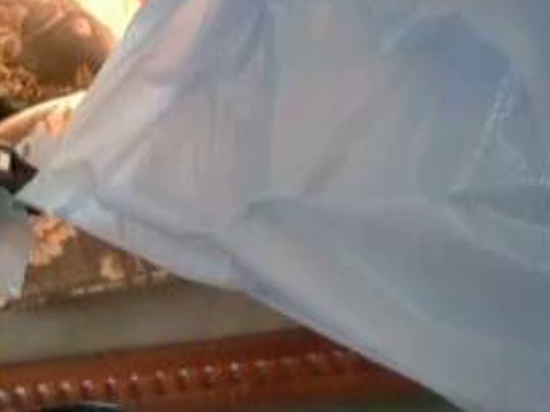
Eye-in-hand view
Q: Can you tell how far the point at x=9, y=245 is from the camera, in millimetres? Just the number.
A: 319
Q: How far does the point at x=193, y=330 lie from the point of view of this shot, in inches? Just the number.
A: 38.8
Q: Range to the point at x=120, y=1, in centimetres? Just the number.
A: 147.6
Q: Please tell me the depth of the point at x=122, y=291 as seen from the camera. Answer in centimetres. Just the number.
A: 95.9
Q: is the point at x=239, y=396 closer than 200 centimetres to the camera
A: Yep
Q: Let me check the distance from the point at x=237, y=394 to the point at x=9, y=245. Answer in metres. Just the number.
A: 0.692
